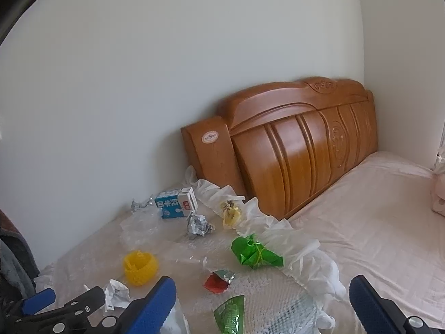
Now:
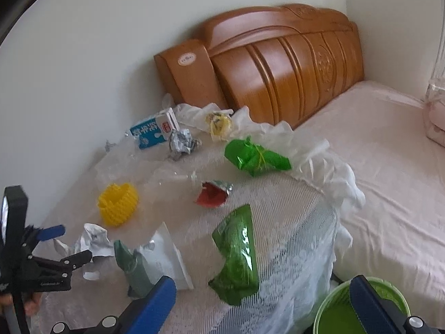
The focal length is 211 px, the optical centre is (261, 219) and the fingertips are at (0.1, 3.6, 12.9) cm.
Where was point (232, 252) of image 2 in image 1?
[225, 331]
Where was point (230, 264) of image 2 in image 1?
out of view
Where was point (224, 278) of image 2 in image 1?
out of view
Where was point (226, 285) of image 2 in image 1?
out of view
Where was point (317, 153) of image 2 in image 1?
[308, 252]
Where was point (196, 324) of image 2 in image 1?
out of view
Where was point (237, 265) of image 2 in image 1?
out of view
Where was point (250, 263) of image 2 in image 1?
out of view
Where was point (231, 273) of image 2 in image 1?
out of view
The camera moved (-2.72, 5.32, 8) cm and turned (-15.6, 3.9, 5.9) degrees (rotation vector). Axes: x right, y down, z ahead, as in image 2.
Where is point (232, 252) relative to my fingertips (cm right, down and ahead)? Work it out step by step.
In image 1: (225, 331)
Lens distortion: too large to triangulate
Depth ≈ 21.3 cm
Right of the camera ≈ -3.1 cm
Down from the camera ≈ 3.5 cm
Offset = (right, down, depth) - fingertips = (-3.1, 3.5, 21.3) - (0.1, 3.6, 12.9) = (-3.2, -0.1, 8.4) cm
If I closed now, would that point be between the fingertips? no
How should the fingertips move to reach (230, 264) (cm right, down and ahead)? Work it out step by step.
In image 1: out of view, so can't triangulate
Depth ≈ 21.0 cm
Right of the camera ≈ -3.2 cm
Down from the camera ≈ 4.6 cm
Offset = (right, down, depth) - fingertips = (-3.2, 4.6, 21.0) - (0.1, 3.6, 12.9) = (-3.3, 1.0, 8.1) cm
If I closed now, would that point be between the fingertips? no
